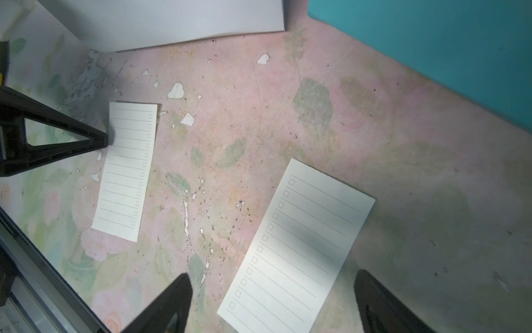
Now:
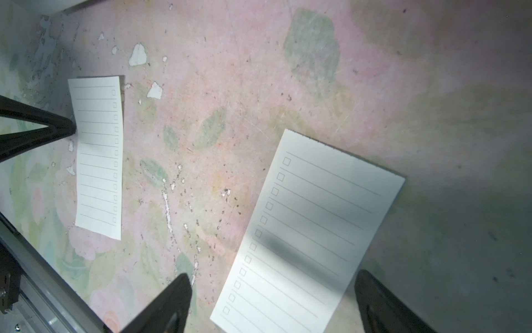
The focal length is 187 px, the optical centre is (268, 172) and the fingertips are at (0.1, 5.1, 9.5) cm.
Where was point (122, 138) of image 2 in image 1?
[152, 153]
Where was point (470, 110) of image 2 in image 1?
[415, 156]
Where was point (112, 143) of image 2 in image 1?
[142, 156]
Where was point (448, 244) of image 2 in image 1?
[405, 249]
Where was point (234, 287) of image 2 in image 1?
[241, 284]
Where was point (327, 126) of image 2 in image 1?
[322, 159]
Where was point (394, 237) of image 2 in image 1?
[368, 243]
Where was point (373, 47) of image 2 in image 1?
[355, 109]
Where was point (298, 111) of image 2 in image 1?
[301, 146]
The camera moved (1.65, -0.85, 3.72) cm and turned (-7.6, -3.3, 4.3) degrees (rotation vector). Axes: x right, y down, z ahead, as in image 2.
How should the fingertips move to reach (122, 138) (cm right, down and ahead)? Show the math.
Match in image 1: (152, 153)
Lens distortion: small
Corrected for the turn = (152, 153) rotated by (7.6, 3.3, -4.3) degrees = (162, 137)
Shift in x = 162 - 122 = 40 px
Pixels from centre = 162 - 268 = -106 px
Depth = (focal length × move right - pixels from centre × move ahead) / shift = (187 × 1.65 - (-106) × 3.72) / 40 = (308.55 - (-394.32)) / 40 = 702.87 / 40 = 17.6 cm
Right of the camera ≈ -13.8 cm
Down from the camera ≈ -3.0 cm
Offset = (right, down, depth) - fingertips = (-13.8, -3.0, 17.6) - (0.1, 5.1, 9.5) = (-13.9, -8.1, 8.1) cm
Between the fingers? no
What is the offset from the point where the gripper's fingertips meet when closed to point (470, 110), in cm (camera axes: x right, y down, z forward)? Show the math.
Match in image 1: (415, 156)
Lens distortion: small
Corrected for the turn = (415, 156) rotated by (7.6, 3.3, -4.3) degrees = (435, 117)
Shift in x = 435 - 470 = -35 px
Pixels from centre = 435 - 268 = 167 px
Depth = (focal length × move right - pixels from centre × move ahead) / shift = (187 × 1.65 - 167 × 3.72) / (-35) = (308.55 - 621.24) / (-35) = -312.69 / (-35) = 8.9 cm
Right of the camera ≈ 9.7 cm
Down from the camera ≈ -2.8 cm
Offset = (right, down, depth) - fingertips = (9.7, -2.8, 8.9) - (0.1, 5.1, 9.5) = (9.6, -7.9, -0.6) cm
Between the fingers? no
